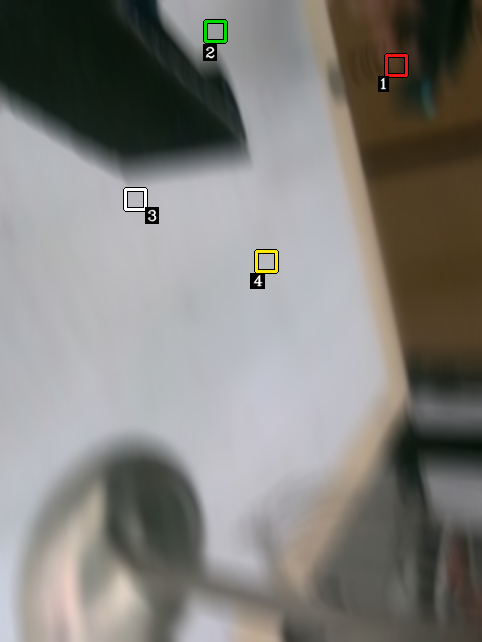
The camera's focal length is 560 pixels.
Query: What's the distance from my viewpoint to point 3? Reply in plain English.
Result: The distance between the lens and point 3 is 369 millimeters.
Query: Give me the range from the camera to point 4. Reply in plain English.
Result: Point 4 has a depth from the camera of 491 millimeters.
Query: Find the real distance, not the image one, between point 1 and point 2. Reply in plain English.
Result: A string stretched from point 1 to point 2 would measure 1633 millimeters.
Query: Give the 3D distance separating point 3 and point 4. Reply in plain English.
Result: In the real scene, point 3 and point 4 are separated by 154 millimeters, point to point.
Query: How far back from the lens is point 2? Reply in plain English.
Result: The camera sees point 2 at a depth of 449 millimeters.
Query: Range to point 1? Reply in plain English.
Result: The photo places point 1 at a depth of 1870 millimeters.
